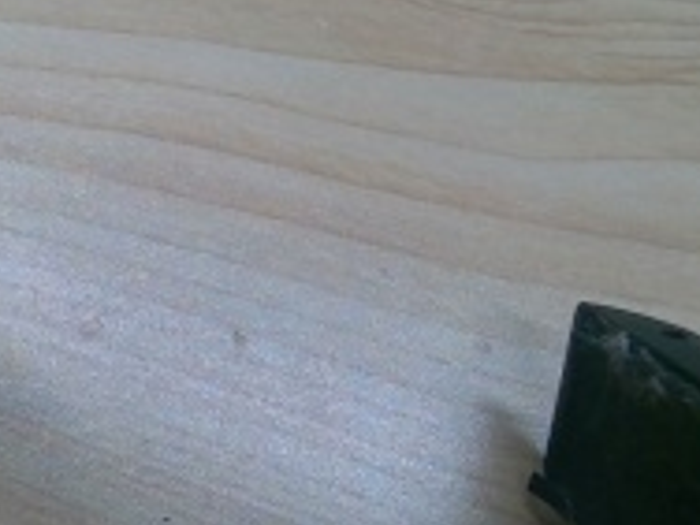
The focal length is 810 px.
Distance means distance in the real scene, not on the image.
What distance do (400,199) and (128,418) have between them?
5.3cm

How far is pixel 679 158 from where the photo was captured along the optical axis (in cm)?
14.1

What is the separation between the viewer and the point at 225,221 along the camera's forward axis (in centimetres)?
11.9

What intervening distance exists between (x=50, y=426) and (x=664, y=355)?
0.069 meters

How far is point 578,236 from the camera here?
0.423 feet

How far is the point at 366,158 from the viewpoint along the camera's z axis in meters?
0.129

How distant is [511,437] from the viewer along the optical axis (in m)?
0.110

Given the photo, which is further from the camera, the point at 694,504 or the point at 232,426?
the point at 232,426

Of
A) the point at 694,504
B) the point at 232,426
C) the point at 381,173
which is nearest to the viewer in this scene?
the point at 694,504

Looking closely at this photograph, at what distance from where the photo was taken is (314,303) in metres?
0.115

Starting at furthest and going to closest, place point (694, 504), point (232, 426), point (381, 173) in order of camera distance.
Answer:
point (381, 173)
point (232, 426)
point (694, 504)

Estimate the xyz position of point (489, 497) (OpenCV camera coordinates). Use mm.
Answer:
(17, 30, 106)

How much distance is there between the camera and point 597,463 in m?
0.088

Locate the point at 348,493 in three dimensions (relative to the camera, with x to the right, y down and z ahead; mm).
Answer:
(0, 29, 102)

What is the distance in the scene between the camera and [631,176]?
0.137m

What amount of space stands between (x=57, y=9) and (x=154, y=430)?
0.253 ft

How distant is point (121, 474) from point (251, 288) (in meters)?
0.032

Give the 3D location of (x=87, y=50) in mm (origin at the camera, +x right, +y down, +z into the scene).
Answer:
(-43, -35, 131)

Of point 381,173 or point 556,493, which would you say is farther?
point 381,173

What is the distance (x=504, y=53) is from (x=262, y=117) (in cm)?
4.3

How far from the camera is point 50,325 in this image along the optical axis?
0.344 ft

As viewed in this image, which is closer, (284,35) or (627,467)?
(627,467)

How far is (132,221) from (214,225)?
0.039ft
